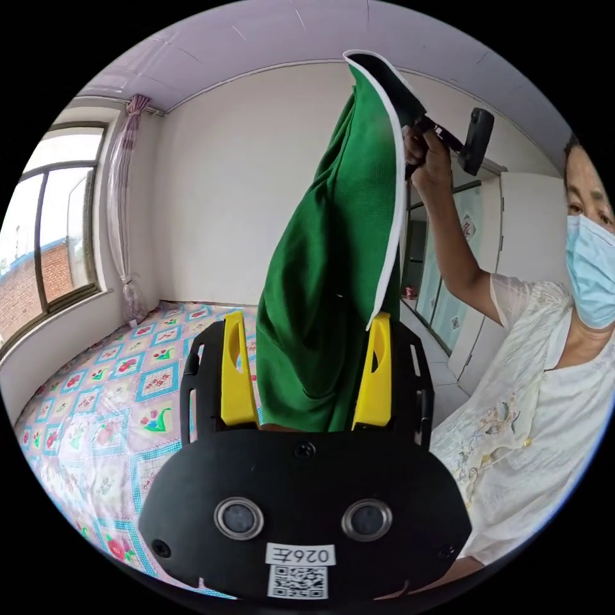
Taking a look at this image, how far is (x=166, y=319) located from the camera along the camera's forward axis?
1.389 meters

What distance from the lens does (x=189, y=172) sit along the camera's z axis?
3.646ft

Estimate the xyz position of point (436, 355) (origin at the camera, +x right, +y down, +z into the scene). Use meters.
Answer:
(1.783, 0.587, 2.135)

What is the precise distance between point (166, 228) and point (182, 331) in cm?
109.4

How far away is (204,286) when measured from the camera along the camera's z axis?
1543 millimetres

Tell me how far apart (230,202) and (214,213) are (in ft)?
0.590

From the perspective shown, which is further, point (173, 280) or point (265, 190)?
point (173, 280)

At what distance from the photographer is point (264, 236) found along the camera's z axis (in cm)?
129.8

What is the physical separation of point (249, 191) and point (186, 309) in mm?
1262

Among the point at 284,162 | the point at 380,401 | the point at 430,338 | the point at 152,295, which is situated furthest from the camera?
the point at 430,338

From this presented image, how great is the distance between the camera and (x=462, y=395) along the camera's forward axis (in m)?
1.428

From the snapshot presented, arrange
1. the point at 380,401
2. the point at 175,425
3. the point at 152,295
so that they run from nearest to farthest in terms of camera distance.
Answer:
the point at 380,401, the point at 175,425, the point at 152,295

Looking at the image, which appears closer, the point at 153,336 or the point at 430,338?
the point at 153,336

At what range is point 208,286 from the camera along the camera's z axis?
1537mm

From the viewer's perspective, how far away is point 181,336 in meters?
1.145

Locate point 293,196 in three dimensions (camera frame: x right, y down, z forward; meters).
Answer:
(-0.118, -0.846, 1.152)

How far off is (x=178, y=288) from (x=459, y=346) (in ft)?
10.362

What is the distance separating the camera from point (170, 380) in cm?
73.7

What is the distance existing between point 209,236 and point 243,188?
50.1 centimetres

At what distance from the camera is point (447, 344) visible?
2.121 meters

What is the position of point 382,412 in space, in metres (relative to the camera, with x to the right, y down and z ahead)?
(0.030, 0.041, 0.064)
